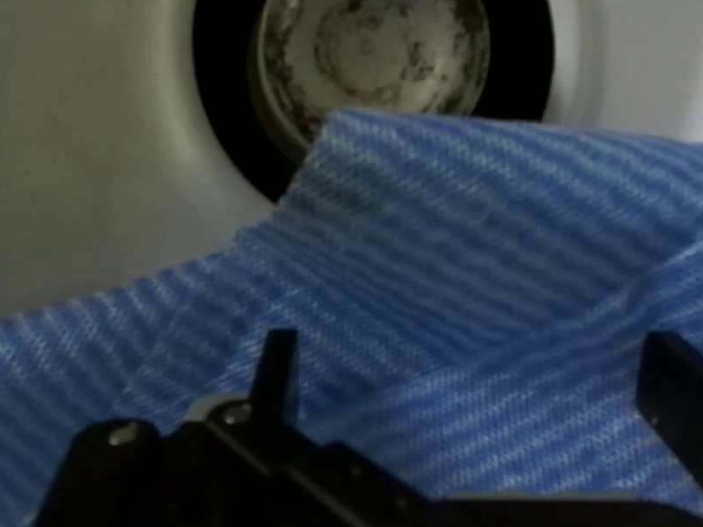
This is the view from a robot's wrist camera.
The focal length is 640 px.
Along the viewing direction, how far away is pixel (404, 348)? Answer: Approximately 16.4 centimetres
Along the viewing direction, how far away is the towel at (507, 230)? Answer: Approximately 15.0 centimetres
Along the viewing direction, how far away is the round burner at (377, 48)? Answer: Approximately 16.7 centimetres
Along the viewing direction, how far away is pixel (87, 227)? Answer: Approximately 17.4 centimetres
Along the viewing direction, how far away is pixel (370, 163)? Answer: Approximately 14.3 centimetres
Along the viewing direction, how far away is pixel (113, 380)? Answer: Approximately 15.3 centimetres
